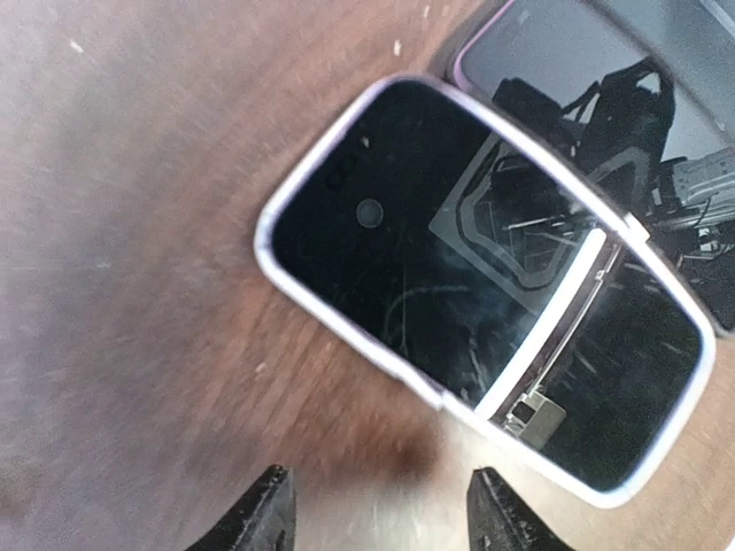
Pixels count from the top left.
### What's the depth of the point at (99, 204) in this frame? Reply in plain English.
From where the picture was taken, the point at (99, 204) is about 11.6 cm away.

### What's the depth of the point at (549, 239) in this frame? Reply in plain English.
From where the picture was taken, the point at (549, 239) is about 10.6 cm away.

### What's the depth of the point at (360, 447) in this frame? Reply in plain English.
From where the picture was taken, the point at (360, 447) is about 11.4 cm away.

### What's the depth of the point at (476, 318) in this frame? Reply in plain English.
From where the picture was taken, the point at (476, 318) is about 10.6 cm away.

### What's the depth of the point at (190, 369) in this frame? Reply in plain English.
From where the picture was taken, the point at (190, 369) is about 11.4 cm away.

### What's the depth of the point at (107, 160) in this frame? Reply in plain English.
From where the picture was taken, the point at (107, 160) is about 11.7 cm away.

